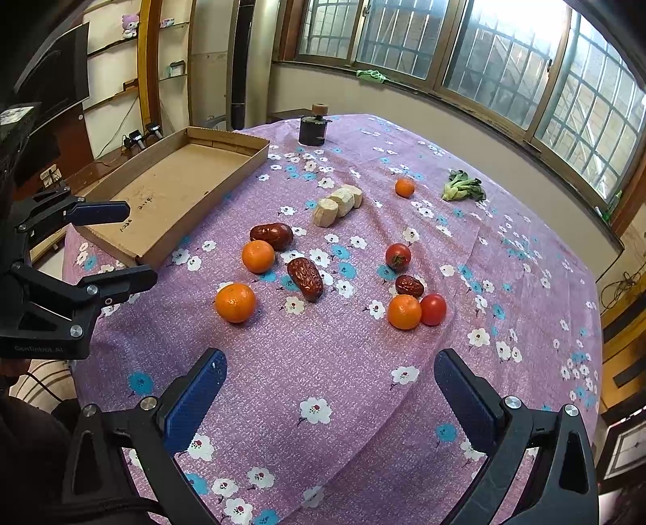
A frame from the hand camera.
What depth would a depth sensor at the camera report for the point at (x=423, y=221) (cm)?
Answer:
34.3 cm
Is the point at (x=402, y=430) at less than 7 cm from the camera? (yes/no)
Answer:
no
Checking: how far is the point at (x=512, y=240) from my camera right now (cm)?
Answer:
38.9 cm
